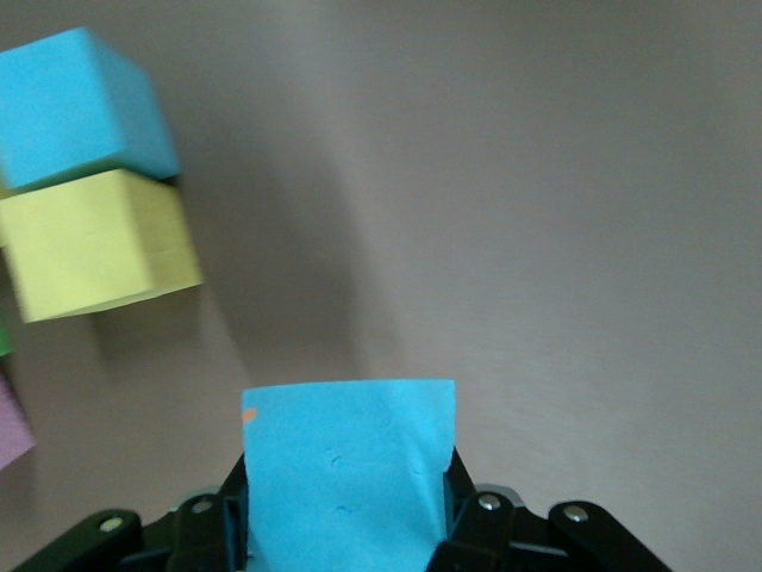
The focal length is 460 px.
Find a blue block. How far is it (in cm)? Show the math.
Position in the image: (80, 113)
Edges: (77, 29), (90, 175)
Size in the image = sqrt((90 - 77)^2 + (175 - 29)^2) = 147 px
Actual size: about 6.7 cm
Depth = focal length * actual size / size in the image = 460 * 6.7 / 147 = 21.0 cm
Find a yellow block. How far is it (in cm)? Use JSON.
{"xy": [99, 243], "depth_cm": 21.7}
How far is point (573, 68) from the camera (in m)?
0.27
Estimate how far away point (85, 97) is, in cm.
21.6
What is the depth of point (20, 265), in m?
0.22
